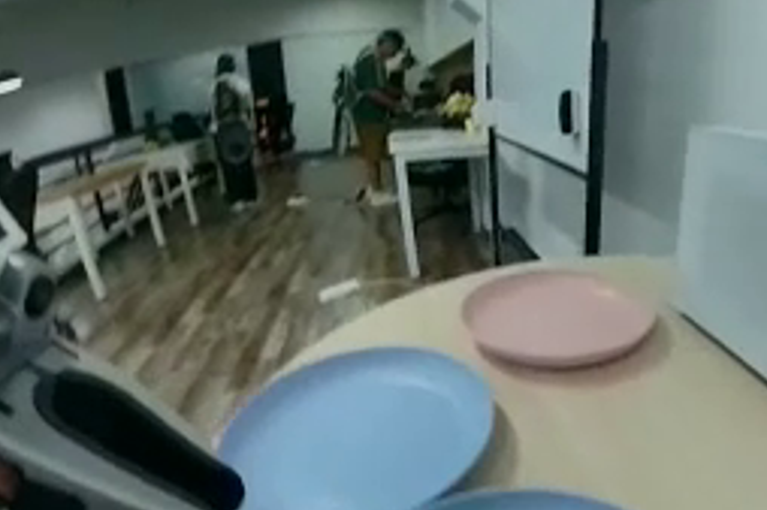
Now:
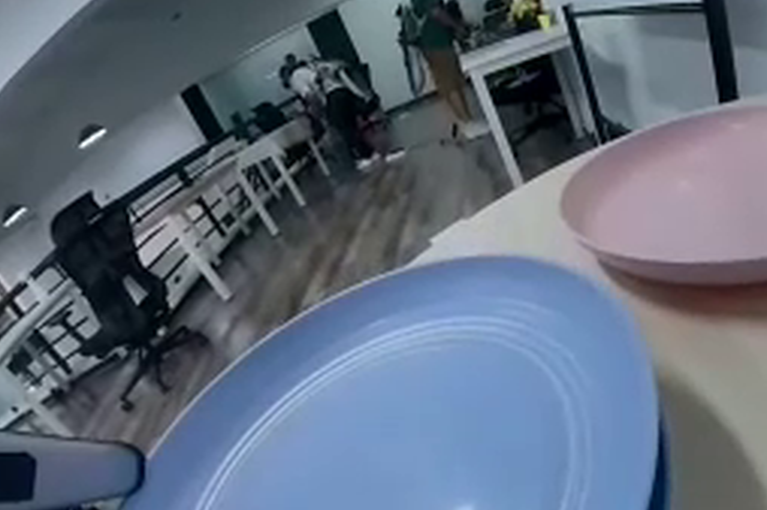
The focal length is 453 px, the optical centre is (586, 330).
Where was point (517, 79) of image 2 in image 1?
[433, 168]
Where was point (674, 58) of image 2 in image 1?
[567, 189]
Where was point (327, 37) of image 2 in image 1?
[263, 66]
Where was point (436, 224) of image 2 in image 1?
[326, 278]
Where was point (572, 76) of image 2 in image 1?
[481, 179]
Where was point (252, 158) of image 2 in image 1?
[159, 164]
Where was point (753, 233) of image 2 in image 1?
[562, 343]
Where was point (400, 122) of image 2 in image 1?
[309, 168]
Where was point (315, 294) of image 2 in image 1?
[196, 318]
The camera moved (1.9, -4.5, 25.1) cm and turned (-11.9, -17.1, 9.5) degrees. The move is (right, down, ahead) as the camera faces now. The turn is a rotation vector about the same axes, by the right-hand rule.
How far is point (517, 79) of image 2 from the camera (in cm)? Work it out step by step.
Same point in image 1: (433, 168)
Lens distortion: too large to triangulate
Estimated depth ≈ 292.6 cm
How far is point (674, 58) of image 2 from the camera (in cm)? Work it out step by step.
Same point in image 1: (567, 189)
Lens distortion: too large to triangulate
Estimated depth ≈ 157.2 cm
